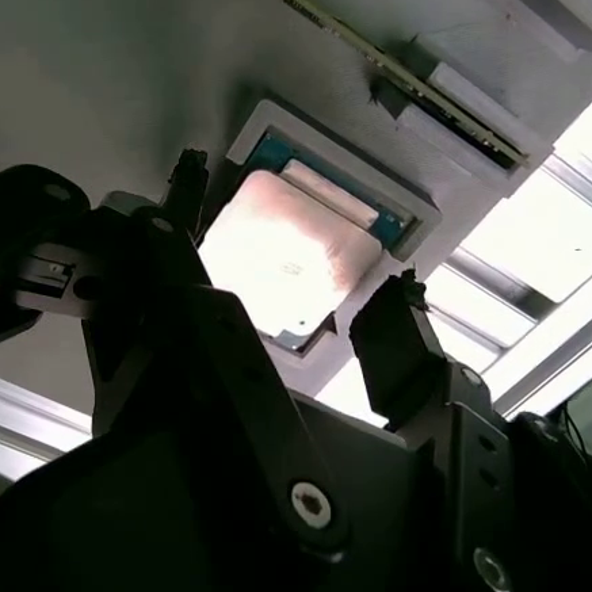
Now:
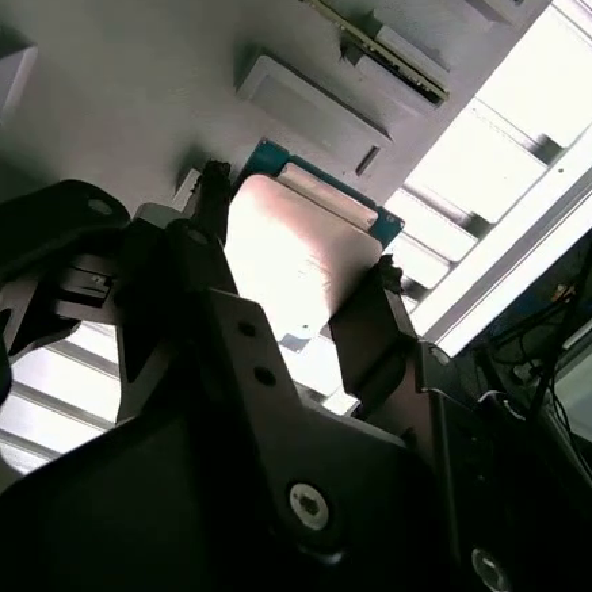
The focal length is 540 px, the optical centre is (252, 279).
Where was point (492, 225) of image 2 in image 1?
[556, 305]
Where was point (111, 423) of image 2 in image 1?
hidden
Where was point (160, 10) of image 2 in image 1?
[122, 35]
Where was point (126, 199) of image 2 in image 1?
hidden
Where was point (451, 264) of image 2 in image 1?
[502, 350]
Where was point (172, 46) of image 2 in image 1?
[140, 84]
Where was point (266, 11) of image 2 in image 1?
[268, 37]
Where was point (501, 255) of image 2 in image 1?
[564, 340]
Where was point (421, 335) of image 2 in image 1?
hidden
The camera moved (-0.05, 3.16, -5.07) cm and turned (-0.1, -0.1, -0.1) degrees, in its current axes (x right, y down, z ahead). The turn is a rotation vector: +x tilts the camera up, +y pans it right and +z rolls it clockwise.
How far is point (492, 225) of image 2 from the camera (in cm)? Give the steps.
Match in image 1: (556, 305)
Lens distortion: small
Corrected for the turn = (556, 305) rotated by (0.1, 0.1, 0.1) degrees = (557, 305)
Parallax in y = 305 − 225 = 80 px
Pixels from centre = 305 − 279 = 26 px
Depth = (focal length × move down − pixels from centre × move ahead) ÷ parallax = (540 × 3.16 − 26 × (-5.07)) ÷ 80 = (1706.4 − (-131.82)) ÷ 80 = 1838.22 ÷ 80 = 23.0 cm
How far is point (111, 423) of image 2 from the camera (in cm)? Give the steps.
Match in image 1: hidden, so can't triangulate
Estimated depth ≈ 29.8 cm
